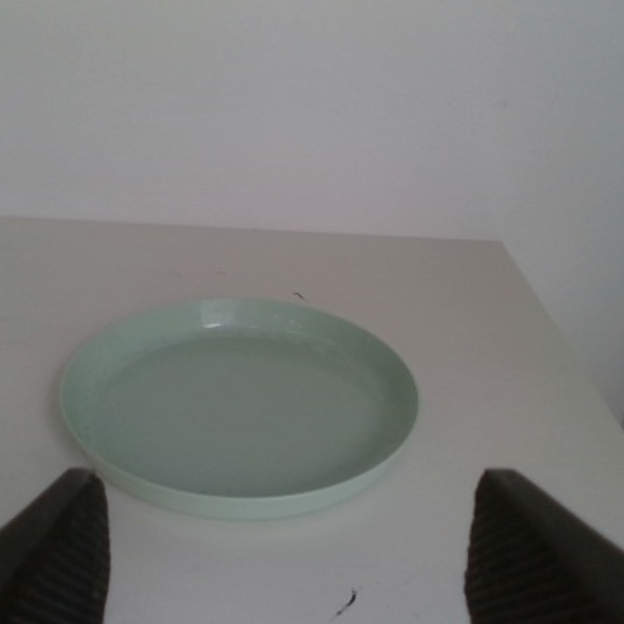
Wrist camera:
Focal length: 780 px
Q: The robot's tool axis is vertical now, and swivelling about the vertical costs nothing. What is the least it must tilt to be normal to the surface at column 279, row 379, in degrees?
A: roughly 1 degree
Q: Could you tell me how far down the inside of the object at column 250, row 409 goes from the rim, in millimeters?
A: roughly 17 mm
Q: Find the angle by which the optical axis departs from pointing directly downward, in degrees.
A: roughly 62 degrees
